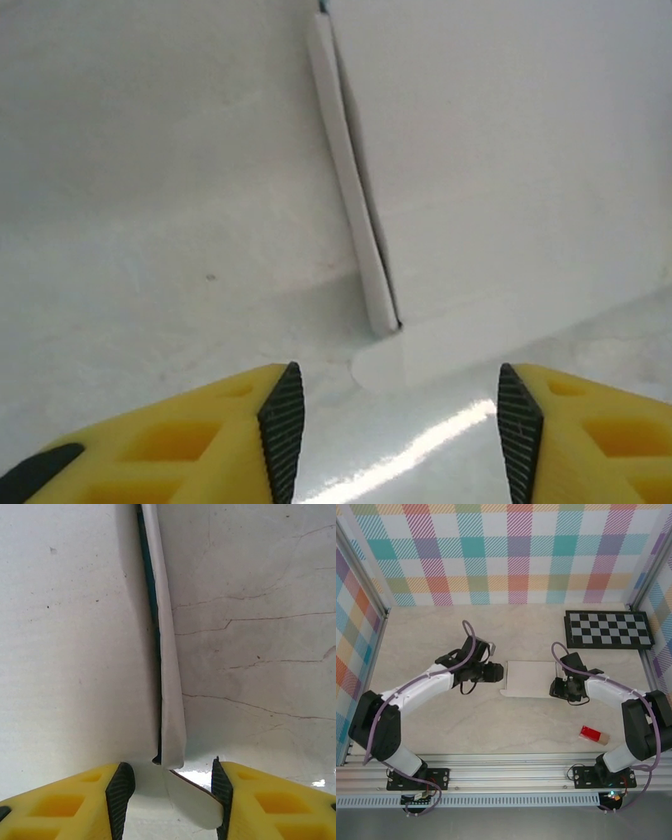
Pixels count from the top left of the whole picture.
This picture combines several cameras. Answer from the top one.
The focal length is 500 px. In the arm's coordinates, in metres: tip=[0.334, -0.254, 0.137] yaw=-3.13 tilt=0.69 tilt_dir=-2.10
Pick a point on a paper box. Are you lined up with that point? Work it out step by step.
Paper box: at (517, 137)
Where the gripper would land if lowered straight down: (284, 323)
Error right in the image ≈ 0.093 m
Error up in the image ≈ 0.078 m
Image right, in the arm's axes = (cos(yaw), sin(yaw)) = (cos(-3.13), sin(-3.13)) = (-1.000, -0.012)
Image up, in the arm's axes = (-sin(yaw), cos(yaw)) = (0.012, -1.000)
Move = error right × image right + error up × image up = 0.093 × (-1.000, -0.012) + 0.078 × (0.012, -1.000) = (-0.092, -0.079) m
New position = tip + move = (0.334, -0.254) + (-0.092, -0.079) = (0.242, -0.333) m
Length of the move = √((-0.092)² + (-0.079)²) = 0.121 m
Lined up (within 0.02 m)? 0.121 ≥ 0.02, so no
